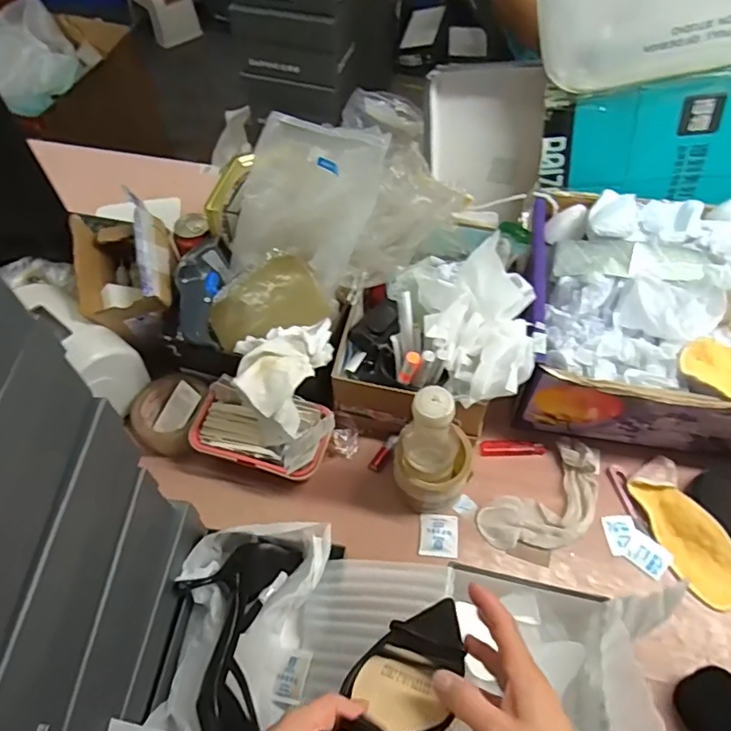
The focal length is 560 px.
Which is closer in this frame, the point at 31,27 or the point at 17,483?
the point at 17,483

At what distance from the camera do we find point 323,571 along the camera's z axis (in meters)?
0.60

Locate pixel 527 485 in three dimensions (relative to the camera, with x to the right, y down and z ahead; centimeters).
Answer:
(20.2, 14.9, 69.3)

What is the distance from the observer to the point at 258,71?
0.87 m

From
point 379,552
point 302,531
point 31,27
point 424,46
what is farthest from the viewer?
point 424,46

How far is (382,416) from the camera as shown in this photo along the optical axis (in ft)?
2.30

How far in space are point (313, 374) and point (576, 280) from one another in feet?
1.18

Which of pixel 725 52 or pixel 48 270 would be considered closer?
pixel 725 52

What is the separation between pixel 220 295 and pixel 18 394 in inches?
15.61

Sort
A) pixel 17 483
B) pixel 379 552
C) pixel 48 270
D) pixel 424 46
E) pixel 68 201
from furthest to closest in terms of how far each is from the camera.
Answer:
pixel 424 46 → pixel 68 201 → pixel 48 270 → pixel 379 552 → pixel 17 483

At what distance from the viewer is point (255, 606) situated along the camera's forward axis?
0.58 m

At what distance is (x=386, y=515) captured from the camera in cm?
69.3

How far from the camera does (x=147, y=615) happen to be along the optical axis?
51.8cm

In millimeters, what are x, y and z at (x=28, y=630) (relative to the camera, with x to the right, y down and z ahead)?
(-213, 168, 352)

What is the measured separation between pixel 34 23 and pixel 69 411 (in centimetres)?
200.7

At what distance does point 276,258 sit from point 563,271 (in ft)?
1.25

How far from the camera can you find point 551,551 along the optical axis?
0.65 m

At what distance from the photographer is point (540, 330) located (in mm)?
641

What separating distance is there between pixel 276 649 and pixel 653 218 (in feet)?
2.23

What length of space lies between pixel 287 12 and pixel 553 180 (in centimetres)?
45.0

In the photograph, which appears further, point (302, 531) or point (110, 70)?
point (110, 70)

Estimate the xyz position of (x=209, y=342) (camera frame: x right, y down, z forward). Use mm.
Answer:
(-182, -27, 652)

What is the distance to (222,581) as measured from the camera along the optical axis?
1.906ft
